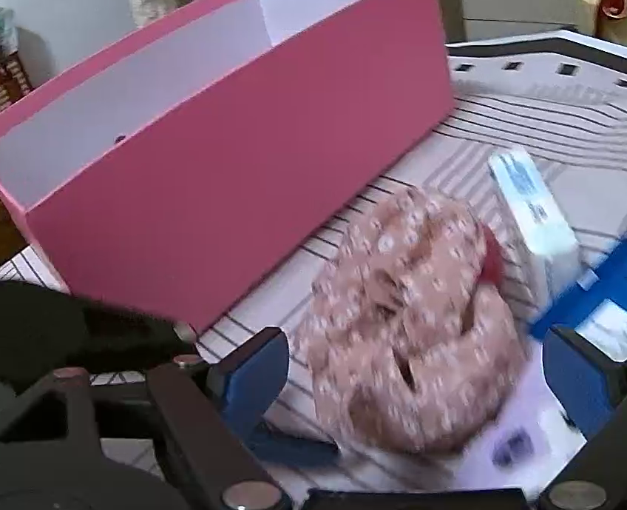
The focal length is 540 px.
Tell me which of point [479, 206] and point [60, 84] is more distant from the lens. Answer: Point [60, 84].
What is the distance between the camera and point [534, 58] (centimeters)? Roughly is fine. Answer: 44 cm.
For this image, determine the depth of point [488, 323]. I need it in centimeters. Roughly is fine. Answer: 18 cm.
